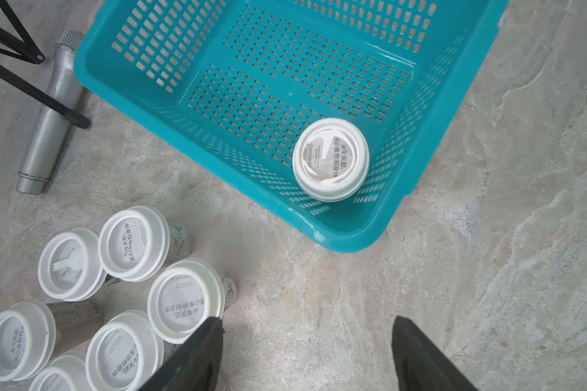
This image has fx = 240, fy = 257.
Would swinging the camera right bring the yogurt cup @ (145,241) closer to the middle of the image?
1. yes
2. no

2. no

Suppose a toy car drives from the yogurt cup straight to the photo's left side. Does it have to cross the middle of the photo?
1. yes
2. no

2. no

